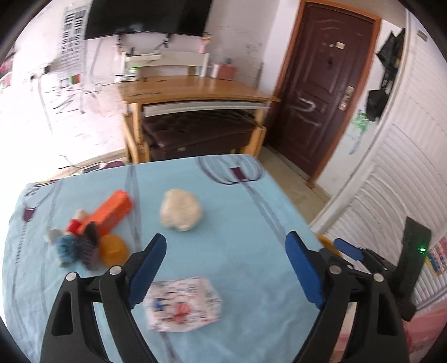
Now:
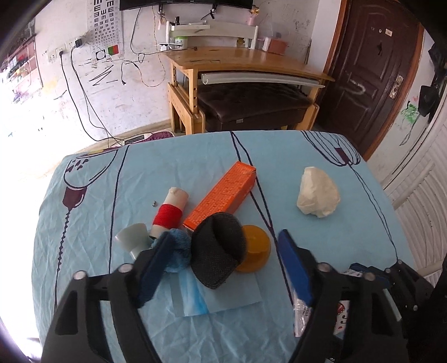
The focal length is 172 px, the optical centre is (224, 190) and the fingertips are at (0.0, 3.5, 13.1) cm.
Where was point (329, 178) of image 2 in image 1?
[190, 197]
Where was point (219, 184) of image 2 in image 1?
[102, 206]
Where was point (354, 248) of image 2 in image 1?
[218, 256]
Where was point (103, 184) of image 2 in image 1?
[45, 206]
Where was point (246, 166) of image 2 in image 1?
[121, 193]
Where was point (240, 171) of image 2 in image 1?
[116, 197]
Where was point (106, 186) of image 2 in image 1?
[47, 208]
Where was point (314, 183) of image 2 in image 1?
[170, 202]
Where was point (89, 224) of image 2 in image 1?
[36, 233]
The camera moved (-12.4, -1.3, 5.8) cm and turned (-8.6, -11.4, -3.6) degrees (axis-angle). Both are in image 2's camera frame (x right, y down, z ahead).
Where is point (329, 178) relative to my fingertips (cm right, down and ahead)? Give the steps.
Same point in image 1: (190, 197)
Lens distortion: too large to triangulate
Estimated depth ≈ 17.4 cm
Right of the camera ≈ 12.3 cm
Down from the camera ≈ -1.4 cm
Offset = (right, down, depth) - fingertips = (12.3, -1.4, 17.4) - (0.0, 3.5, 13.1) = (12.3, -4.9, 4.3) cm
Between the fingers? no
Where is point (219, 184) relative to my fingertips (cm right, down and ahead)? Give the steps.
Same point in image 1: (102, 206)
Lens distortion: too large to triangulate
Estimated depth ≈ 16.5 cm
Right of the camera = (x - centre x) × depth / focal length = (219 - 224) × 16.5 / 172 = -0.5 cm
Down from the camera = (y - centre y) × depth / focal length = (184 - 190) × 16.5 / 172 = -0.6 cm
Offset = (right, down, depth) - fingertips = (-0.5, -0.6, 16.5) - (0.0, 3.5, 13.1) = (-0.5, -4.1, 3.4) cm
Between the fingers? no
